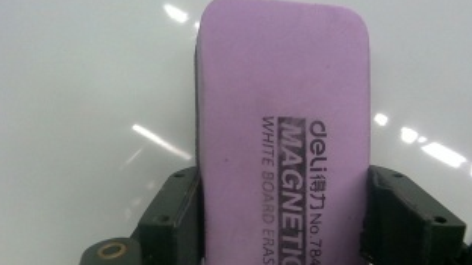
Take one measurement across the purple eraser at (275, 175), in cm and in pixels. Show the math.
True size ~ 4.6 cm
Edge pixels: (201, 175), (365, 175)
Apparent size = 365 - 201 = 164 px
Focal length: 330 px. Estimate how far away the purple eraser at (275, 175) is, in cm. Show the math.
Distance = focal length * true size / apparent size = 330 * 4.6 / 164 = 9.3 cm
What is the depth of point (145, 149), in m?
0.14
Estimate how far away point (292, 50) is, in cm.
8.9
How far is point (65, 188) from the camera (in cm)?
13.7
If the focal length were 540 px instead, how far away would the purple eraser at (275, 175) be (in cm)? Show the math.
Distance = focal length * true size / apparent size = 540 * 4.6 / 164 = 15.1 cm
